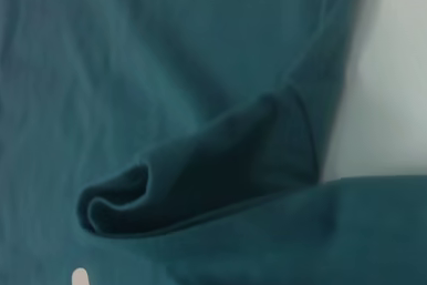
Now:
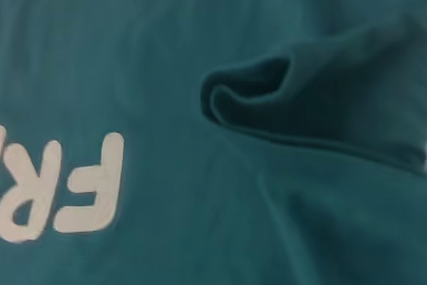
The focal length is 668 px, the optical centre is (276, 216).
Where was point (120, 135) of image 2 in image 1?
[83, 269]
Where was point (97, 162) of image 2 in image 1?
out of view
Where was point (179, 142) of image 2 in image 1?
[130, 261]
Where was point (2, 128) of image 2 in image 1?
out of view
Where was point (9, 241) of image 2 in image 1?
out of view
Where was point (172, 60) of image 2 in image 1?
hidden
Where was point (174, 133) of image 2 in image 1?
[124, 254]
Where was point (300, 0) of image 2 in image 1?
[192, 104]
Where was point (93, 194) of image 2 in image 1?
out of view
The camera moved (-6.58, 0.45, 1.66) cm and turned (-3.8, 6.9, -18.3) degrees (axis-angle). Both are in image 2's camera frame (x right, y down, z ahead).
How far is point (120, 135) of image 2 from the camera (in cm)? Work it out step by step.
In image 1: (83, 269)
Lens distortion: small
Without the rotation = (83, 269) rotated by (3.8, -6.9, 18.3) degrees = (-7, 147)
Parallax in x = -7 − 120 = -127 px
Pixels from centre = -7 − 276 = -283 px
Depth = (focal length × move right − pixels from centre × move ahead) / parallax = (668 × (-6.58) − (-283) × 1.66) / (-127) = (-4395.44 − (-469.78)) / (-127) = -3925.66 / (-127) = 30.9 cm
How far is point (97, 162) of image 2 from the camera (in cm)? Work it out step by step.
In image 1: out of view, so can't triangulate
Depth by eye ≈ 31.4 cm
